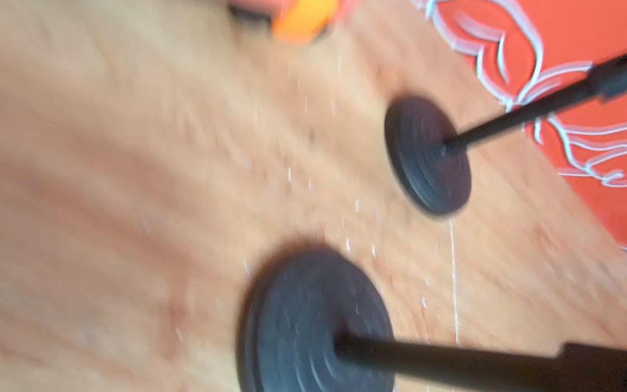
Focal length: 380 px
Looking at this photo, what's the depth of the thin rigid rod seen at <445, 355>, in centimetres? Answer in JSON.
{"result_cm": 17.3}
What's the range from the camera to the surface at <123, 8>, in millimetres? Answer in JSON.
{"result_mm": 212}
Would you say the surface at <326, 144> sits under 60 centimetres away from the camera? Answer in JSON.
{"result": true}
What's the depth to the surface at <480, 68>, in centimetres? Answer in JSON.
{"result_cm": 56.6}
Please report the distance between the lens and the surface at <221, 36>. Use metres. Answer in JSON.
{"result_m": 0.257}
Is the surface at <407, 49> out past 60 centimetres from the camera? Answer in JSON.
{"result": false}
